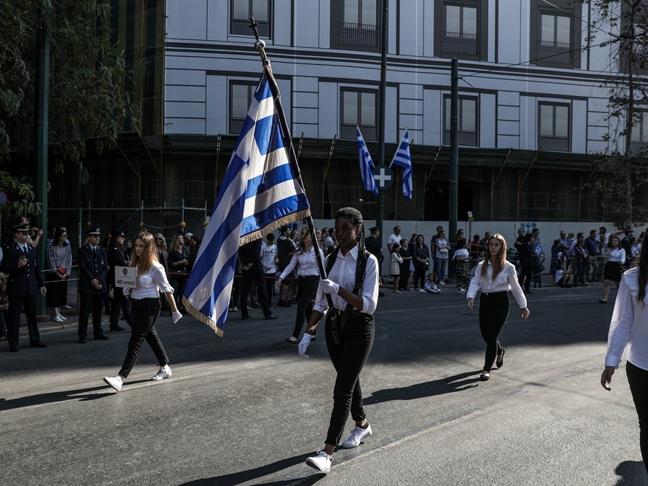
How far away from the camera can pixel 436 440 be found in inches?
233

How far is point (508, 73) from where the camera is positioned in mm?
28490

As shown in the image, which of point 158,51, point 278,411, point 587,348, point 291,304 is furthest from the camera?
point 158,51

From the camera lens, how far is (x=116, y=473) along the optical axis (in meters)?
5.19

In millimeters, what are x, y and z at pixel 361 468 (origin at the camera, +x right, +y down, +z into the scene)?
(286, 1706, 5282)

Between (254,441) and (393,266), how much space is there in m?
13.9

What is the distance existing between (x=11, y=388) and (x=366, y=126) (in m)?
20.8

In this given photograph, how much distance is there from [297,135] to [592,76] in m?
13.3

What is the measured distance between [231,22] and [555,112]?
13795 mm

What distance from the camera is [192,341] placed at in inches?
437

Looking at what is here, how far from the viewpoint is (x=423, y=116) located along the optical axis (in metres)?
27.4

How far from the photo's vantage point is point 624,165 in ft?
77.0

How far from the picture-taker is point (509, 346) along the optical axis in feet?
34.8

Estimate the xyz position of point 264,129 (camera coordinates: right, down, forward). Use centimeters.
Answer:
(-47, -90, 556)

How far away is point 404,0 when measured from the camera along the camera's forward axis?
27.4 meters

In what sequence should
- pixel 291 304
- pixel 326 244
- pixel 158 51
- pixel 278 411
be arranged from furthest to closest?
pixel 158 51 → pixel 326 244 → pixel 291 304 → pixel 278 411

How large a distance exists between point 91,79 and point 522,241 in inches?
509

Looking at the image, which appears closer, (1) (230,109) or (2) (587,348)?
(2) (587,348)

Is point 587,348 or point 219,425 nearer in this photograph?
point 219,425

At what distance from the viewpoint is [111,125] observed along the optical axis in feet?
55.5

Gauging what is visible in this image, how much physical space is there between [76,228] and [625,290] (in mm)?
26569

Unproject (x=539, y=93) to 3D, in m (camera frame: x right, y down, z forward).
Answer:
(8.93, -6.21, 28.96)
